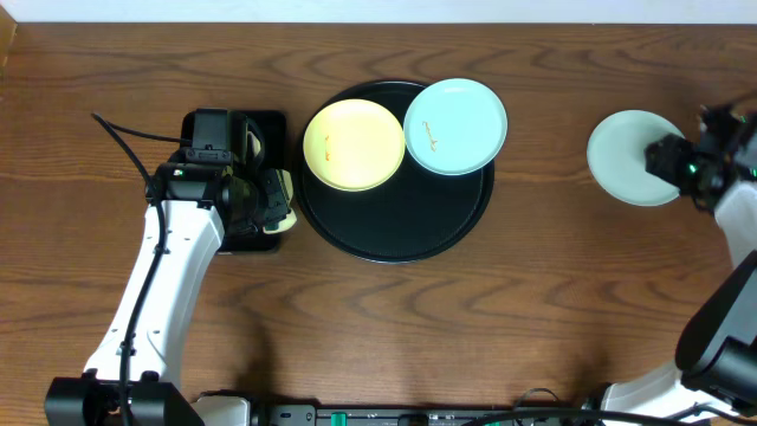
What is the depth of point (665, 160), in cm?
78.8
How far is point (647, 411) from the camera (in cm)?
59.1
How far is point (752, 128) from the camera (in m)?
0.679
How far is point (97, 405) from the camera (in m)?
0.450
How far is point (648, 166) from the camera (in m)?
0.822
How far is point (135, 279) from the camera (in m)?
0.464
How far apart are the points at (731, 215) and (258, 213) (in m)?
0.553
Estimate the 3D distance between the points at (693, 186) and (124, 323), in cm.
72.7
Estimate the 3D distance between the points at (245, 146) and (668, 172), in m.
0.605
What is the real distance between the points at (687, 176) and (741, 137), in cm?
8.9
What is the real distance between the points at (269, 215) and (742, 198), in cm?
55.6
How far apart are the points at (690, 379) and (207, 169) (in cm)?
50.3
